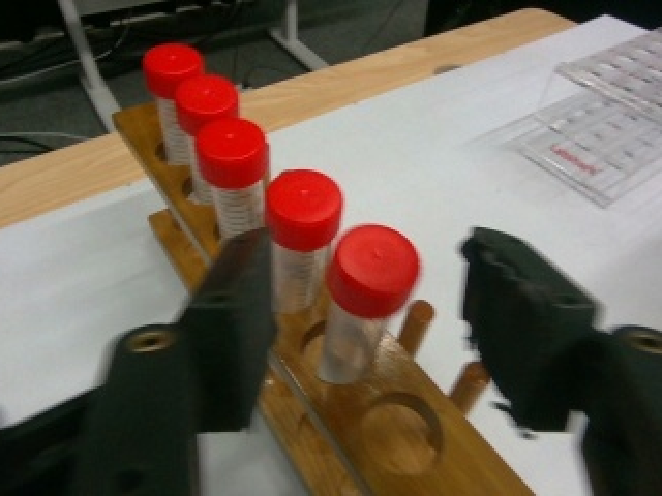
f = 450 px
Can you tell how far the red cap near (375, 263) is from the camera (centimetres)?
8.6
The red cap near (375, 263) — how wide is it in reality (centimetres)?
1.6
